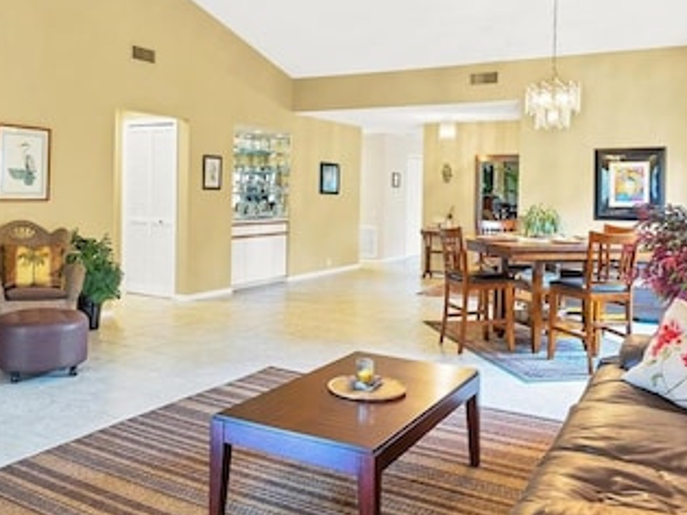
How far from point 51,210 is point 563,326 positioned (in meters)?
4.52

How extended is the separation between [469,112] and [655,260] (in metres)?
4.49

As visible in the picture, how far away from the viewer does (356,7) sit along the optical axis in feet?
21.9

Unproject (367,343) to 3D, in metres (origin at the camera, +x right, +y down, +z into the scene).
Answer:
(0.18, 0.70, 5.73)

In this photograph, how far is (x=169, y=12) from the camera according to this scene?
6651 mm

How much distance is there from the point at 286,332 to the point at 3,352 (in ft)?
8.15

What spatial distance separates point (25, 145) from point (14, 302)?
1.36 metres

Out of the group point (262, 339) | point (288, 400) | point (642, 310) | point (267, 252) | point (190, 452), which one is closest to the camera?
point (288, 400)

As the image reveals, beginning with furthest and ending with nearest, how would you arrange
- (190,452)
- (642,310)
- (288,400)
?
(642,310), (190,452), (288,400)

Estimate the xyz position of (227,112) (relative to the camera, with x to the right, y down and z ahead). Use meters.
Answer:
(-1.38, -1.72, 7.72)

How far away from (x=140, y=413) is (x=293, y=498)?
1.35 m

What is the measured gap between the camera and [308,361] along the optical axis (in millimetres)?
5114

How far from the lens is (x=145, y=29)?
21.0ft

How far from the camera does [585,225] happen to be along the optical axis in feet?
24.5

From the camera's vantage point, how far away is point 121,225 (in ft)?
24.9

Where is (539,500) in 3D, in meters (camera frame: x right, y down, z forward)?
(0.52, 0.64, 1.91)

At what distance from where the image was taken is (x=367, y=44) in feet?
24.8

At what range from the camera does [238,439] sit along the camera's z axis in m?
2.46

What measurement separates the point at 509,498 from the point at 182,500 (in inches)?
53.2

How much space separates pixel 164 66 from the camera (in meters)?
6.73

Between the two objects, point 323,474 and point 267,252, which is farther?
point 267,252

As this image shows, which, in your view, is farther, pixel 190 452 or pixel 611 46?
pixel 611 46
